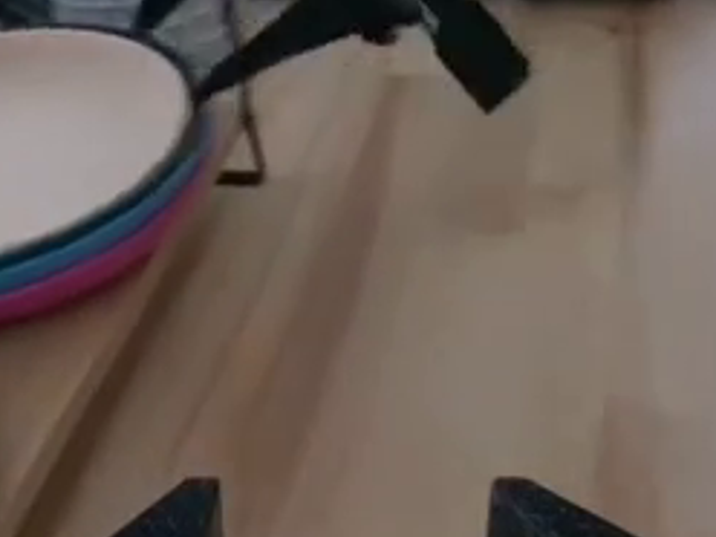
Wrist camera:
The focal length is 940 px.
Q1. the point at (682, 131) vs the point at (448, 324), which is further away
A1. the point at (682, 131)

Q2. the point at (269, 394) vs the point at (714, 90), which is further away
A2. the point at (714, 90)

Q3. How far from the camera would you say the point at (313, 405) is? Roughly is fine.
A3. approximately 372 millimetres

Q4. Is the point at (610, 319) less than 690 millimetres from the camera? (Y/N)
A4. Y

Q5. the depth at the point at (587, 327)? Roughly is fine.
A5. approximately 393 millimetres

